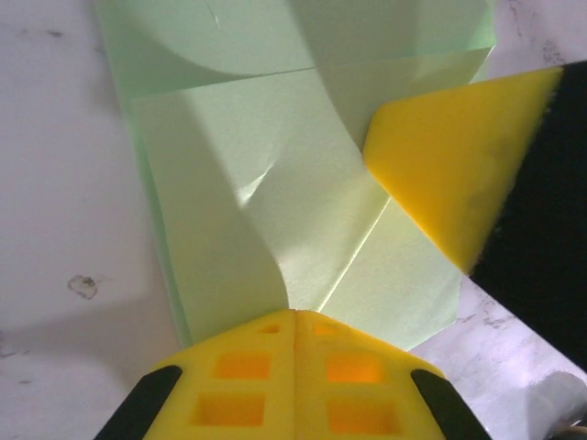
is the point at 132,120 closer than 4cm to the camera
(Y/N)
N.
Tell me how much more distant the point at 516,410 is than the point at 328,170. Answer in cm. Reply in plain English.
Approximately 12.1cm.
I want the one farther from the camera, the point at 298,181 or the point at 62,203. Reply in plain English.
I'd go with the point at 298,181.
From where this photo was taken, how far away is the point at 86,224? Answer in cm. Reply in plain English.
Estimated at 6.2cm.
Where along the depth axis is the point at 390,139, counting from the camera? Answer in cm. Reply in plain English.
Somewhere near 7.9cm.
